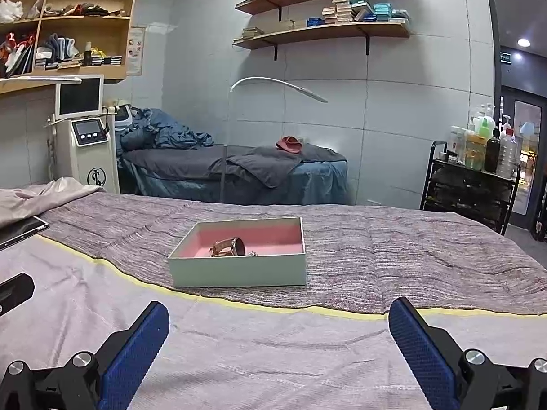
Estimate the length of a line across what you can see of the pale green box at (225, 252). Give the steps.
Physical size ~ 22.8 cm
Endpoints: (169, 254), (306, 251)
Apparent size = sqrt((306 - 169)**2 + (254 - 251)**2) = 137 px
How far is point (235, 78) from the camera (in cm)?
197.1
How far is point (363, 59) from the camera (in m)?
1.34
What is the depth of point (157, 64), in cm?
251.0
